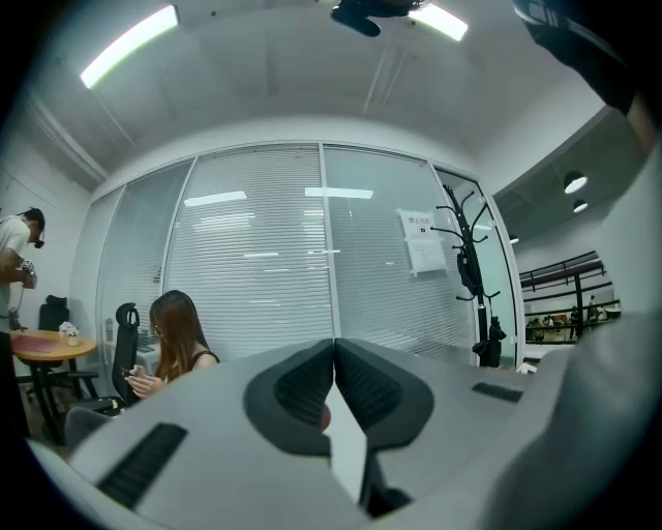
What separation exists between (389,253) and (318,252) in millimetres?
444

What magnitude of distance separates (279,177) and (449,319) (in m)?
1.536

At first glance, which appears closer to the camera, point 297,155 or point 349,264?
point 349,264

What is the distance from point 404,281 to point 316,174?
0.939 meters

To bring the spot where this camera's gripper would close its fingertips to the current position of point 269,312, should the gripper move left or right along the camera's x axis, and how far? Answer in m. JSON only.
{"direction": "left", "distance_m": 0.341}

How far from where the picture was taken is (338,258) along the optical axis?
893 mm

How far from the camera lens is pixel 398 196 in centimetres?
106.7

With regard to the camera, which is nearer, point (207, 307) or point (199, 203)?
point (207, 307)

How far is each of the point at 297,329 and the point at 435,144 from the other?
7.620 ft

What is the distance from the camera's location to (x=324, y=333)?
2.570 feet

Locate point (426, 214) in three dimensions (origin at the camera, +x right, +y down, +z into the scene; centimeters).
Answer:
(71.2, -36.9, 105.2)

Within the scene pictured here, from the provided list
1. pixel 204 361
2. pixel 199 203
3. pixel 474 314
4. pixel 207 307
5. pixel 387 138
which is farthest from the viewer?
pixel 387 138

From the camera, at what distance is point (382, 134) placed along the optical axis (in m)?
1.241

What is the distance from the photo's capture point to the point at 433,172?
1205mm

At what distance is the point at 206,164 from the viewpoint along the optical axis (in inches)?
36.43

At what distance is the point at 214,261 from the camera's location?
780 millimetres

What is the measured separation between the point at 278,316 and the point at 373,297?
0.535m

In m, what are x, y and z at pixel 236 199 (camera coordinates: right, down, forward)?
(-0.632, -0.422, 0.887)

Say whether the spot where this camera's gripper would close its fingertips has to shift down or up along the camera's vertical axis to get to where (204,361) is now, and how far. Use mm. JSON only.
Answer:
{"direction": "down", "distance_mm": 359}

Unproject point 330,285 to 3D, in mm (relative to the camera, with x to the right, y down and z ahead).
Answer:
(-12, 119, 841)

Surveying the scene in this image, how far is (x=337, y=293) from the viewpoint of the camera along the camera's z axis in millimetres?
844

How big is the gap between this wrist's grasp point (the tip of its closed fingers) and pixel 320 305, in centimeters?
72.9

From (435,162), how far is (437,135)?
0.692m

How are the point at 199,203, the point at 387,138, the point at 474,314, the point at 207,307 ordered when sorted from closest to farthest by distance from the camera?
1. the point at 207,307
2. the point at 199,203
3. the point at 474,314
4. the point at 387,138

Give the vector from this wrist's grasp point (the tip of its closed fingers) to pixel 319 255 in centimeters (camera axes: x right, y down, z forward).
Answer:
(-8.5, -10.0, 76.8)

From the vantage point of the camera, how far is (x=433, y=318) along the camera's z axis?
89.0 cm

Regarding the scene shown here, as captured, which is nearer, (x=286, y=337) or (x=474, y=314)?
(x=286, y=337)
